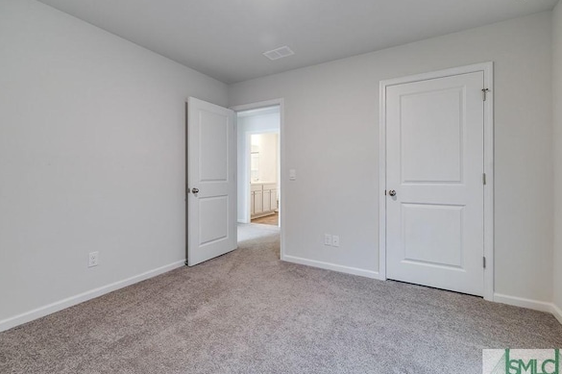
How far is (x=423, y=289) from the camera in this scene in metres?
2.58

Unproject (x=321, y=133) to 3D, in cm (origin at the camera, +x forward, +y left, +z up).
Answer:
(314, -46, 63)

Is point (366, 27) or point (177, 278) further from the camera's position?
point (177, 278)

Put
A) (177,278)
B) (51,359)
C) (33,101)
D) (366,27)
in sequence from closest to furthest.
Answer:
(51,359) < (33,101) < (366,27) < (177,278)

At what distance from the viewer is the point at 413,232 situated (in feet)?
8.85

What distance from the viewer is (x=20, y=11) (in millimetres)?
1875

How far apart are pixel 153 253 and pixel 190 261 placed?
0.46 m

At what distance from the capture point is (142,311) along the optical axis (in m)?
2.10

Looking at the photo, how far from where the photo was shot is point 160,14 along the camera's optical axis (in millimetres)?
2147

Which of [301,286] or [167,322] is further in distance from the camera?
[301,286]

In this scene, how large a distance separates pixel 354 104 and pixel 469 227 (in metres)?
1.61

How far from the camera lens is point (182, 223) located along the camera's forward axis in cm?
320

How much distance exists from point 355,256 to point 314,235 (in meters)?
0.53

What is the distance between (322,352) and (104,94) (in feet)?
8.91

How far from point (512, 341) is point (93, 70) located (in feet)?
12.3

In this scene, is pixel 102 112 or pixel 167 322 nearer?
pixel 167 322

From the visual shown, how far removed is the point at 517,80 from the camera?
7.37ft

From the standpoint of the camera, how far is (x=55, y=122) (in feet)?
6.77

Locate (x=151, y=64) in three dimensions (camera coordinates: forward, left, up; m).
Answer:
(2.79, 1.38, 1.29)

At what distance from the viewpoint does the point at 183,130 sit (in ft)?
10.5

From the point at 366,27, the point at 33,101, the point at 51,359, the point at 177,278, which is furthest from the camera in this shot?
the point at 177,278

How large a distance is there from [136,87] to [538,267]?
3.91 m

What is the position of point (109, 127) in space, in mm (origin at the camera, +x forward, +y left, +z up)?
(2431, 1583, 550)
